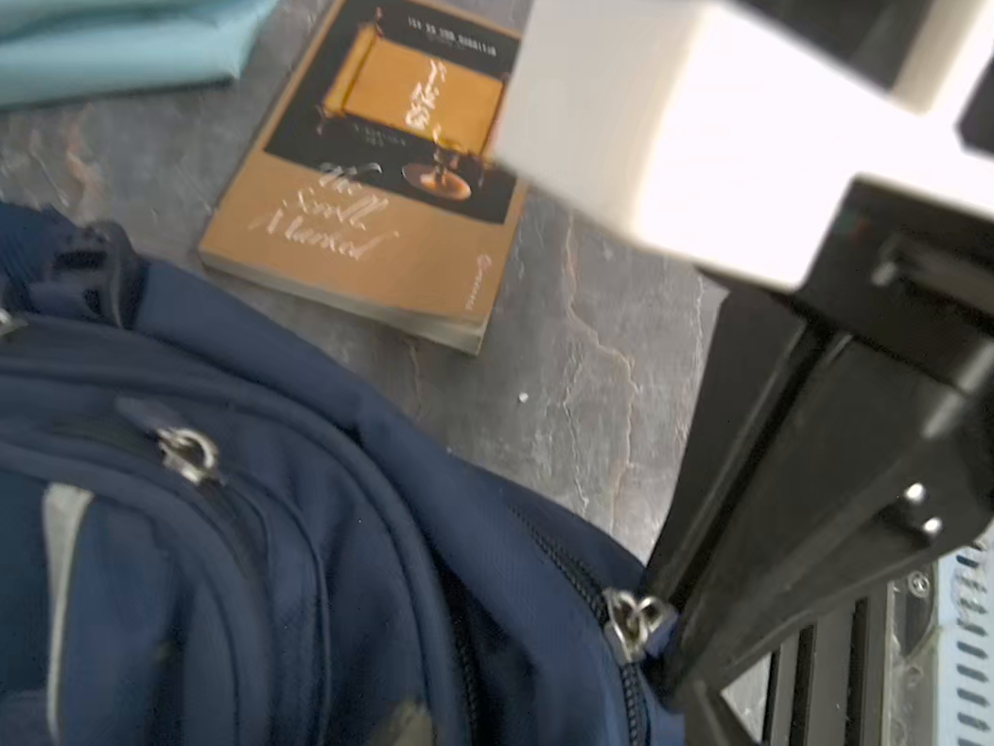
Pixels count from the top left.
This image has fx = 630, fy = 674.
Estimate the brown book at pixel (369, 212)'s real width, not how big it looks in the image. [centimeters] I'd say 14.7cm.
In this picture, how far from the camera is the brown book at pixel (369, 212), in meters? That's 0.338m.
